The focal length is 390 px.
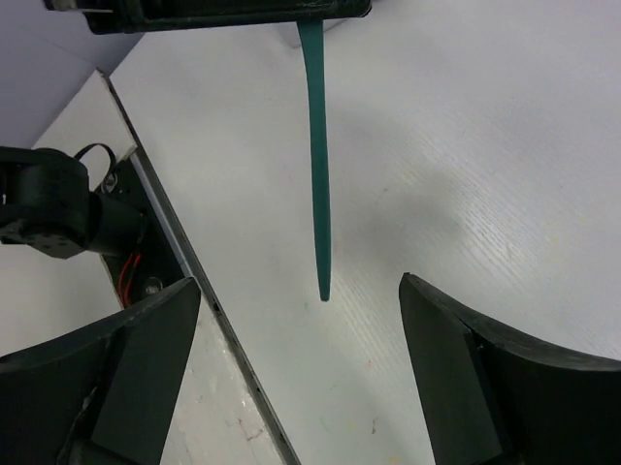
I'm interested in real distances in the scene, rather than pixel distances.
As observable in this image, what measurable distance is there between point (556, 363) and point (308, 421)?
0.907ft

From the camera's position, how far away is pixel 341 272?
0.318 m

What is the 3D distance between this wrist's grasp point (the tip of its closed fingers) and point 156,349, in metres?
0.058

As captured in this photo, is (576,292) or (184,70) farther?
(184,70)

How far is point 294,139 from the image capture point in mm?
367

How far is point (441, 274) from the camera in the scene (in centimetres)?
28.3

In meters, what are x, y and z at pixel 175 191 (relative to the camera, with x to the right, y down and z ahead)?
(-0.152, -0.049, 0.424)

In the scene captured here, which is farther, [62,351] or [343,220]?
[343,220]

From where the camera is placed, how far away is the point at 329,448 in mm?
294

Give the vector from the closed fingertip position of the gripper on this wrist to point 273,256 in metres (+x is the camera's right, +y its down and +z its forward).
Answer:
(-0.031, 0.000, 0.202)

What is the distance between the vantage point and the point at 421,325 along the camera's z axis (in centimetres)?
12.3

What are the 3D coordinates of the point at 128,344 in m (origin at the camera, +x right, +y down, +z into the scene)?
(-0.044, 0.026, 0.091)

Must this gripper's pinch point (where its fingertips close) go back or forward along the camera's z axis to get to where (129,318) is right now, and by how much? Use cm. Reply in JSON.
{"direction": "back", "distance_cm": 5.0}

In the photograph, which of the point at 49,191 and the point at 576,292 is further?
the point at 49,191

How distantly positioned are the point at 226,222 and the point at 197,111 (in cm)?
14.5

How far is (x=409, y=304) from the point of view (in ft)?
0.452

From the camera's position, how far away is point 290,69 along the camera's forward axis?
1.272ft

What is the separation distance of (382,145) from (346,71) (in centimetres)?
8.8

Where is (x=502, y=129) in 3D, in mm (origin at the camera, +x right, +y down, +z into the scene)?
(142, -80, 285)

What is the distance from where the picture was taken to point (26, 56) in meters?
0.512

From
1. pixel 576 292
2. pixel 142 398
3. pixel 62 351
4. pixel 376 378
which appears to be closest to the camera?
pixel 62 351

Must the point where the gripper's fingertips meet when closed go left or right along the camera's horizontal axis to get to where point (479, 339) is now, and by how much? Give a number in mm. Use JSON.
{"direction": "right", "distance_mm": 42}

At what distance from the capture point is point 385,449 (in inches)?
10.85

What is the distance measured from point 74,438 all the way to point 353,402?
25.1 centimetres

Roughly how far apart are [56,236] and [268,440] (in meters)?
0.249

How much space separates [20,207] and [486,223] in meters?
0.360

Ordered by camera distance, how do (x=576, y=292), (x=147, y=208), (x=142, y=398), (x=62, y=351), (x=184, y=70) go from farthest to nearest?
(x=184, y=70)
(x=147, y=208)
(x=576, y=292)
(x=142, y=398)
(x=62, y=351)
